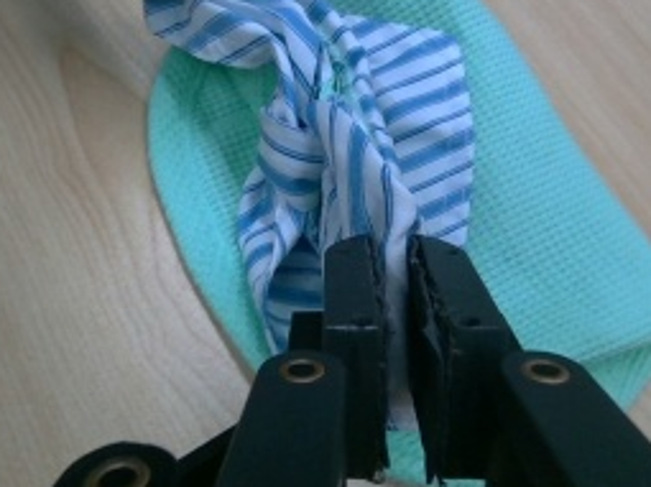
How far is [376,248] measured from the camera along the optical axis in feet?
0.297

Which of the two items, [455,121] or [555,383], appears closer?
[555,383]

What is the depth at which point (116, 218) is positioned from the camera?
15.1 centimetres

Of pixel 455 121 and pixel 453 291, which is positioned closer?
pixel 453 291

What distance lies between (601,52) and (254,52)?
15.7 centimetres

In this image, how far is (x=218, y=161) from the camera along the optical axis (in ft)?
0.530

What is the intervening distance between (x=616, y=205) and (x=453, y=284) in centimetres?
11.0

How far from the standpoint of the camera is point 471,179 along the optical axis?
0.499 ft

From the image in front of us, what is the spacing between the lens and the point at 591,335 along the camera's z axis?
0.486ft

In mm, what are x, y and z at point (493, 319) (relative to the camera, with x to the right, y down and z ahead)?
(22, 10, 72)

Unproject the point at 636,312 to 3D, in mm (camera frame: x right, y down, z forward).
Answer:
(87, 19, 151)

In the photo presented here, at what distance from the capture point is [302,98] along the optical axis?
0.115 meters

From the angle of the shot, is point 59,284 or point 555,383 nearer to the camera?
point 555,383

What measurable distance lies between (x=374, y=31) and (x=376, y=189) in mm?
93

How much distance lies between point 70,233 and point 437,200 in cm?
9.6

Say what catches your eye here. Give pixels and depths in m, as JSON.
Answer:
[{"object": "striped cloth", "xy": [353, 172], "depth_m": 0.093}, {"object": "green cloth", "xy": [555, 233], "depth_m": 0.155}]

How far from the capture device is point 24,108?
0.525 ft

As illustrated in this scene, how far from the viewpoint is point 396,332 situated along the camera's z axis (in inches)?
3.50
